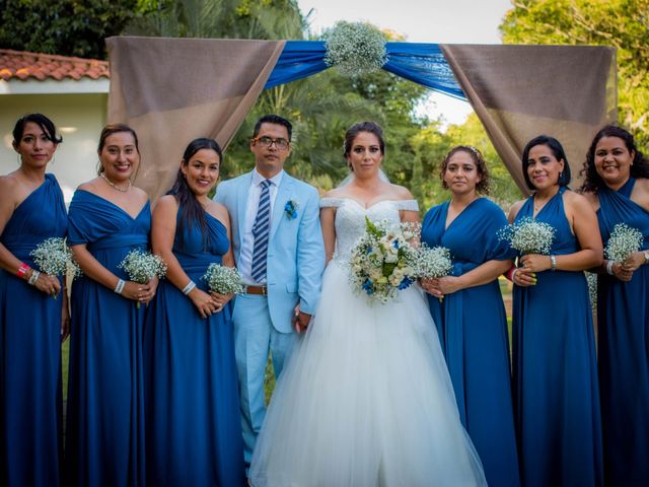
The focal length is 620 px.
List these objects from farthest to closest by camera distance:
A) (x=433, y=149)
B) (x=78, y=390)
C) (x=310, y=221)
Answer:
(x=433, y=149), (x=310, y=221), (x=78, y=390)

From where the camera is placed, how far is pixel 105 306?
4.25 metres

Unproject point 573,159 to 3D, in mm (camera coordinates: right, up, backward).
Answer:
(2157, 725, -5348)

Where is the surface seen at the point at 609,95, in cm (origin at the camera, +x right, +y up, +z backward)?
(252, 130, -544)

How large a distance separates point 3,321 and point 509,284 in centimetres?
1528

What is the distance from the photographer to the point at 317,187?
528 inches

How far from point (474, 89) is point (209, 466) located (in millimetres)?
3694

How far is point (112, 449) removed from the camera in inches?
164

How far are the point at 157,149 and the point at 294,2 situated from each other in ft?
34.0

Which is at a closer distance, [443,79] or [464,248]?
[464,248]

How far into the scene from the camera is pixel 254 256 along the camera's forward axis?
486 cm

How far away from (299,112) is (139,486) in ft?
33.3

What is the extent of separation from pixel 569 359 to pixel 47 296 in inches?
145

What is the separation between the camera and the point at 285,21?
1212cm

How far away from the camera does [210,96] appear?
204 inches

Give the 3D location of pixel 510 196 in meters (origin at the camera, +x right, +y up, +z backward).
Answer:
(5.58, 1.41, -18.50)

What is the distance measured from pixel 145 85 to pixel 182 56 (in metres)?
0.40

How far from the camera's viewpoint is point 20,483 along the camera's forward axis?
4125 millimetres

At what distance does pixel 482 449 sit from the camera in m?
4.46

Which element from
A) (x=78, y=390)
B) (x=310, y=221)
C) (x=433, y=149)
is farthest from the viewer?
(x=433, y=149)

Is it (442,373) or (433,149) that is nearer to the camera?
(442,373)

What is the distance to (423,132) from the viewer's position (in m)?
23.5
